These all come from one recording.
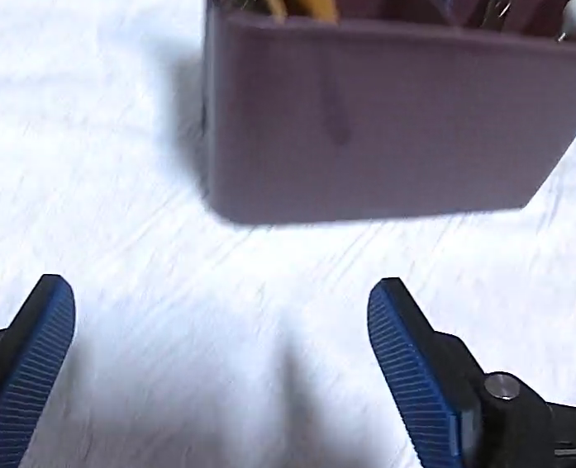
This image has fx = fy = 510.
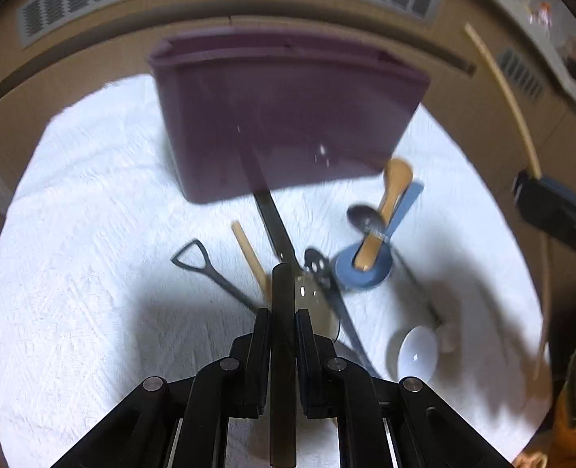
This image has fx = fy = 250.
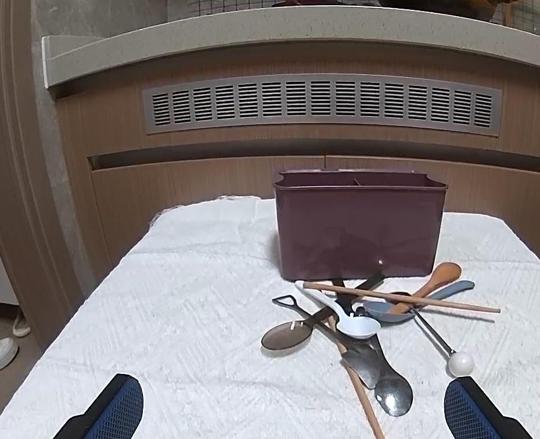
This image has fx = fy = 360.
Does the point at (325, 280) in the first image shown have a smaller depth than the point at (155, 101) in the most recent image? Yep
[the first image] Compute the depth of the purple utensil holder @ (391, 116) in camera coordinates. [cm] 18.3 cm
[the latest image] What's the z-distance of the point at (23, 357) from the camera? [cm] 100.5 cm
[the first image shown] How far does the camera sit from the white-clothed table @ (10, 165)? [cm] 22.1 cm
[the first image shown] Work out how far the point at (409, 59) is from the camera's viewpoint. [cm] 16.2 cm
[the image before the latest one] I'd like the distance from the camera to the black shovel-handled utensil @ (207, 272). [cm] 15.9 cm
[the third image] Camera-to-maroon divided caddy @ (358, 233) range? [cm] 37.1 cm
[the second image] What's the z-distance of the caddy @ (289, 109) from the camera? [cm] 13.4 cm
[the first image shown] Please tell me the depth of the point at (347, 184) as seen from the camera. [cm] 21.1 cm
